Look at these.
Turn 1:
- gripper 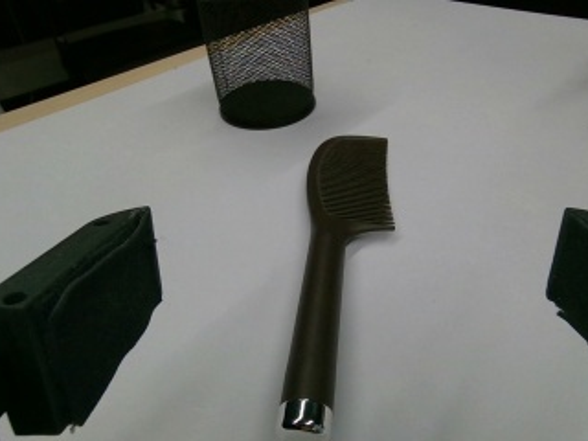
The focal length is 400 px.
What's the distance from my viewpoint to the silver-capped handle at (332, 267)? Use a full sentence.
The range from the camera to the silver-capped handle at (332, 267) is 184 mm.
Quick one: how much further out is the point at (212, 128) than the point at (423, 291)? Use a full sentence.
Along the optical axis, the point at (212, 128) lies beyond the point at (423, 291) by 143 mm.
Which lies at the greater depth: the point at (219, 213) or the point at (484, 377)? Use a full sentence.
Between the point at (484, 377) and the point at (219, 213), the one that lies farther from the camera is the point at (219, 213).
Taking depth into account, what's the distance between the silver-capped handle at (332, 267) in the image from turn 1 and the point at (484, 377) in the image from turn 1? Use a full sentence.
In the real scene, the silver-capped handle at (332, 267) in the image from turn 1 and the point at (484, 377) in the image from turn 1 are separated by 78 mm, point to point.
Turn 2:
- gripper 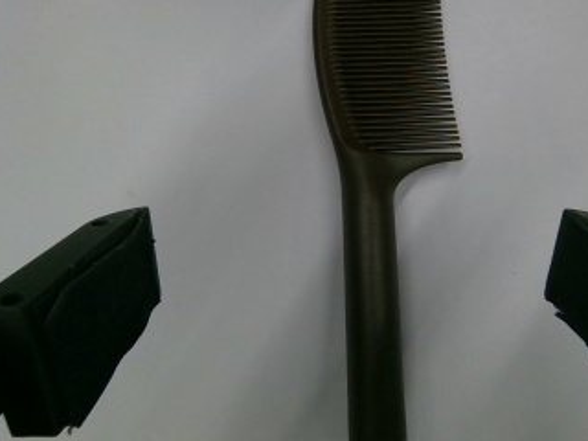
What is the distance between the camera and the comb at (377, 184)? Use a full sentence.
Along the camera's viewing axis, the comb at (377, 184) is 139 mm out.
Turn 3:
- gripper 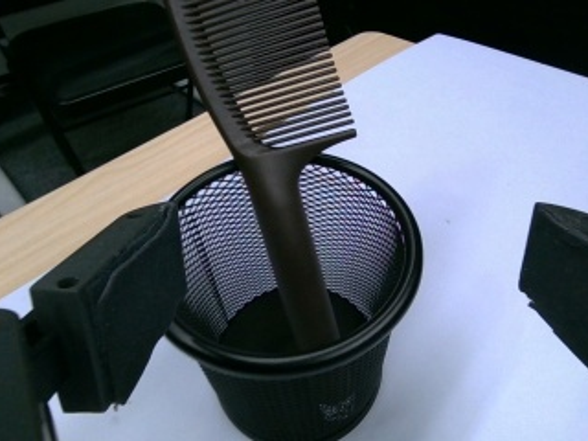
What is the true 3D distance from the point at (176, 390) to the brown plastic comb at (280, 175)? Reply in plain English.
Straight-line distance, the point at (176, 390) to the brown plastic comb at (280, 175): 126 mm.
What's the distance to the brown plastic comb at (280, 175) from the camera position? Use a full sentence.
The picture puts the brown plastic comb at (280, 175) at a depth of 133 mm.
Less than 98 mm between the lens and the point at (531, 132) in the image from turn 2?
No.
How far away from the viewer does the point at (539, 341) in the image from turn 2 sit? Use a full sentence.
Relative to the camera, the point at (539, 341) in the image from turn 2 sits at a depth of 135 mm.
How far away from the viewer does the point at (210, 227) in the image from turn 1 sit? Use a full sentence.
The camera sees the point at (210, 227) in the image from turn 1 at a depth of 238 mm.
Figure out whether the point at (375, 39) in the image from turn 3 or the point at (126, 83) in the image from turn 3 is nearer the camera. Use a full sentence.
Of the point at (126, 83) in the image from turn 3 and the point at (375, 39) in the image from turn 3, the lower depth value goes to the point at (375, 39) in the image from turn 3.
